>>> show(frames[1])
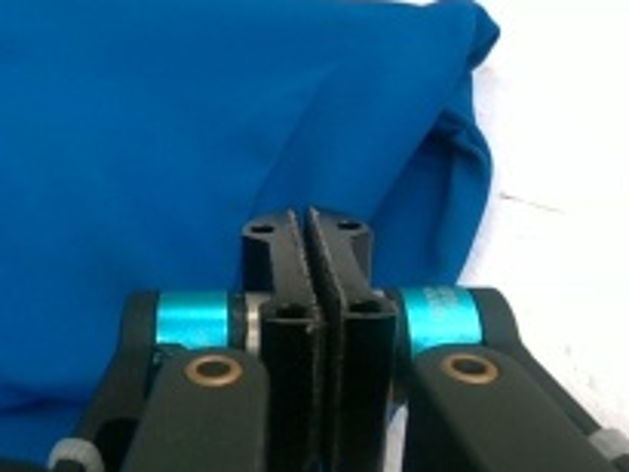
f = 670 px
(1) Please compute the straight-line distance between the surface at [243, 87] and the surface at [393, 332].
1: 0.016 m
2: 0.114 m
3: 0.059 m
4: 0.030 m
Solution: 2
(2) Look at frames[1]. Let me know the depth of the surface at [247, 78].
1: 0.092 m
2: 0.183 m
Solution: 2
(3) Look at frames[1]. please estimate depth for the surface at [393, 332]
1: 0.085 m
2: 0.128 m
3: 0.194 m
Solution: 1
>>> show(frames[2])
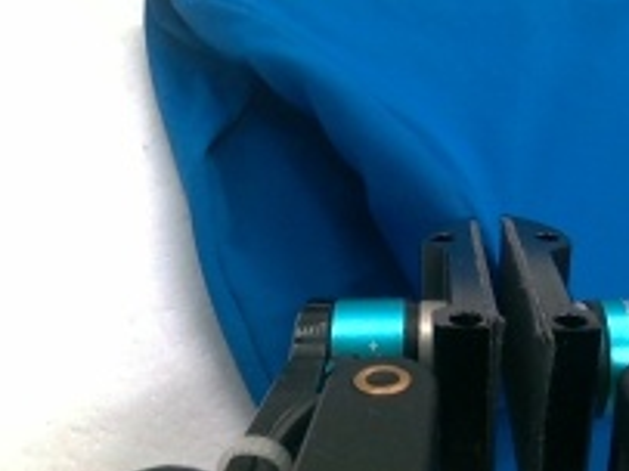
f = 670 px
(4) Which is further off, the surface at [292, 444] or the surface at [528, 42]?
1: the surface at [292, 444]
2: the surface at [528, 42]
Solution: 2
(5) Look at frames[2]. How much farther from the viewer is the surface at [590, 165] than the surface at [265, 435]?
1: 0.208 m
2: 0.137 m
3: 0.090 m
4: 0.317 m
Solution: 3
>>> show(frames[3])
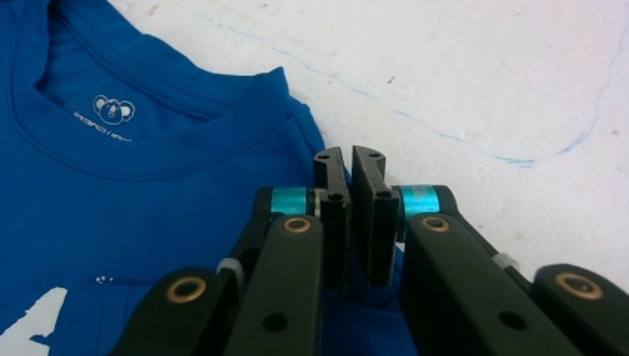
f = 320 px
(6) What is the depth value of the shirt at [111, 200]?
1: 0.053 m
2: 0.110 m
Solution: 2
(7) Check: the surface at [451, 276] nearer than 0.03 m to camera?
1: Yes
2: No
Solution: 2
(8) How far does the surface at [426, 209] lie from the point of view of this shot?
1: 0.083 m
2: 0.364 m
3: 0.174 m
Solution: 1
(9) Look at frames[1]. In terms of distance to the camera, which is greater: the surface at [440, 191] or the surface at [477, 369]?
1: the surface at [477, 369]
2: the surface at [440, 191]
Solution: 2
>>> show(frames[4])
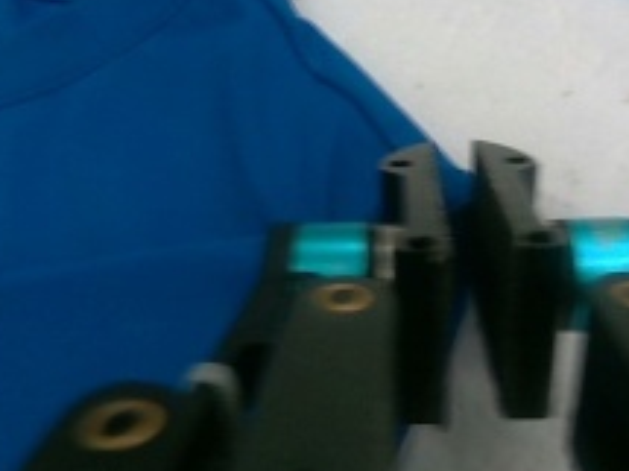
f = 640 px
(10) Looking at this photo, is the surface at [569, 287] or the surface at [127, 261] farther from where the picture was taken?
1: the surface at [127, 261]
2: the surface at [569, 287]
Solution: 1
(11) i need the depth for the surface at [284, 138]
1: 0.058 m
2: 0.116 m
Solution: 2
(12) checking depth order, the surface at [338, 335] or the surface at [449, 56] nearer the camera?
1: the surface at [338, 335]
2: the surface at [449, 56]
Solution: 1
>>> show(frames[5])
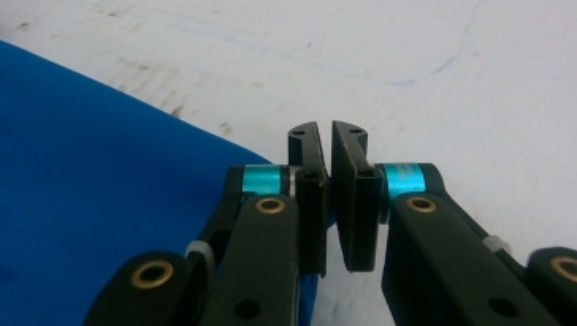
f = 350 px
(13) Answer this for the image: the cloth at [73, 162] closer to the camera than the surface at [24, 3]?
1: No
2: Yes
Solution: 2
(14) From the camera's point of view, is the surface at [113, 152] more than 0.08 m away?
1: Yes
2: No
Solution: 1
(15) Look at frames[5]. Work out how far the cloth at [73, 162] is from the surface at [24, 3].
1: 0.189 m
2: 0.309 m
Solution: 1
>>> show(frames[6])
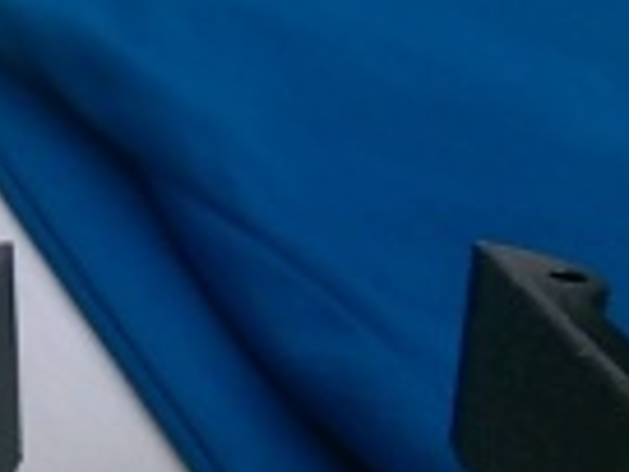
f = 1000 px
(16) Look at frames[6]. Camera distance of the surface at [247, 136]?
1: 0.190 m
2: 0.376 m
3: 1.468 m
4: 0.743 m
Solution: 1
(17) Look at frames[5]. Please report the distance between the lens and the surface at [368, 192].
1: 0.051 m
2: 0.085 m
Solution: 2
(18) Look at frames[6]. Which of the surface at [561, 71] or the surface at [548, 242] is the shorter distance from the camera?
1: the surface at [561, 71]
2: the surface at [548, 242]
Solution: 2
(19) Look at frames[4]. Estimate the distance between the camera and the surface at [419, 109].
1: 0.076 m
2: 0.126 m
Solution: 2
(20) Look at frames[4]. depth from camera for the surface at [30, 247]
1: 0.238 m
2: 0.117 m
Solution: 2
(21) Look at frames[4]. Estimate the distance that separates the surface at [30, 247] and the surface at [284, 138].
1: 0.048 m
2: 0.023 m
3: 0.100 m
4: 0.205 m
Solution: 1
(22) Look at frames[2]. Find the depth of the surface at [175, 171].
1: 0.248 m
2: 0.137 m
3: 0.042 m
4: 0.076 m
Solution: 2
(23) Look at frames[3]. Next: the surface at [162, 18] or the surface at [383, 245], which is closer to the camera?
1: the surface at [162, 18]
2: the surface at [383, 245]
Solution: 2
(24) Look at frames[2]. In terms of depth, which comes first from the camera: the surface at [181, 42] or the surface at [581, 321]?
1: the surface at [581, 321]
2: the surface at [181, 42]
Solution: 1
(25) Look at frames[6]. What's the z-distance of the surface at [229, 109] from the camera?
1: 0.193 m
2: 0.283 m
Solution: 1
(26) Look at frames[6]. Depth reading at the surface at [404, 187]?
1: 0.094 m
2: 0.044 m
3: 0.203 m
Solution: 3
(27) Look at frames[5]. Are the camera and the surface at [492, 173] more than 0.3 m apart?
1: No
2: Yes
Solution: 1
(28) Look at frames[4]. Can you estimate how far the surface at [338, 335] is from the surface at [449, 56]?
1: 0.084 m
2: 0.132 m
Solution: 1
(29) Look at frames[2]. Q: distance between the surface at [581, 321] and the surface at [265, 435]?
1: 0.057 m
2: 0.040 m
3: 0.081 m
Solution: 2
